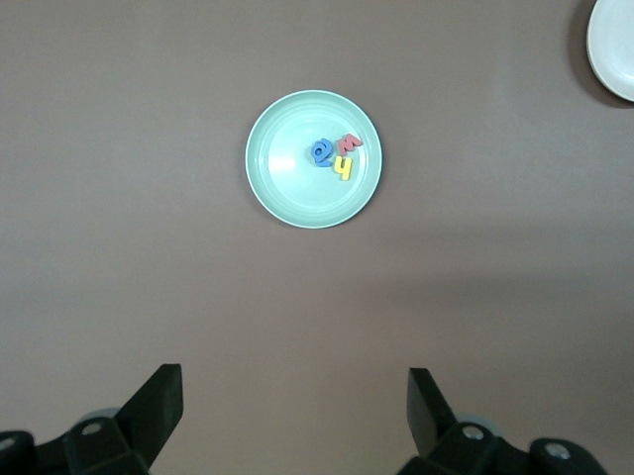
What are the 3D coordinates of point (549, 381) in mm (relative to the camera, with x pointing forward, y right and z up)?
(628, 378, -231)

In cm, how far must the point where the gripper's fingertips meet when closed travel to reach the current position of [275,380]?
49.9

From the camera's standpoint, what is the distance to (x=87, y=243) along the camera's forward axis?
0.604 meters

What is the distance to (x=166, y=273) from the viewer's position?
60.9cm

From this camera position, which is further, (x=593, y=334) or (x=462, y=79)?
(x=593, y=334)

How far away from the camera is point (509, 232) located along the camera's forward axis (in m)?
0.597

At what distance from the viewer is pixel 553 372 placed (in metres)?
0.626

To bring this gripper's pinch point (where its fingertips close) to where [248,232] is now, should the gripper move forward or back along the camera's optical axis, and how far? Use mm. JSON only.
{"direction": "forward", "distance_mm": 435}

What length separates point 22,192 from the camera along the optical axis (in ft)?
1.950

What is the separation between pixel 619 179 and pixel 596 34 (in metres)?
0.215

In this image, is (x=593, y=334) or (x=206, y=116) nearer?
(x=206, y=116)

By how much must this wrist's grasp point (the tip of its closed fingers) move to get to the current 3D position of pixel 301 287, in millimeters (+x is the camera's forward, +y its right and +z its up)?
(446, -19, -10)

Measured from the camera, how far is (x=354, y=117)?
0.560 meters

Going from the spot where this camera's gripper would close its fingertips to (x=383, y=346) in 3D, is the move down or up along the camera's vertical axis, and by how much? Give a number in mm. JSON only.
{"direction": "down", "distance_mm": 108}

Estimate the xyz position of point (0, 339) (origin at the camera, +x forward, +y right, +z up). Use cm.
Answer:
(62.6, -52.5, -16.2)

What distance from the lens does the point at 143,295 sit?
614 mm

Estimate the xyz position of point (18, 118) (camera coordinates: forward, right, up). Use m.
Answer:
(0.580, -0.460, 0.188)

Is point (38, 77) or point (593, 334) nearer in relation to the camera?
point (38, 77)

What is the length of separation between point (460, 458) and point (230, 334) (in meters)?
0.565

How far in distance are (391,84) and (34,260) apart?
624mm

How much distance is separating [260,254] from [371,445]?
1.228 feet

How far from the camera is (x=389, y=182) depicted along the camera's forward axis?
588mm

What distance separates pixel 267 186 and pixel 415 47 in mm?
300

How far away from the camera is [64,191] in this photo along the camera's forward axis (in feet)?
1.948

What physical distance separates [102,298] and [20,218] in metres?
0.178
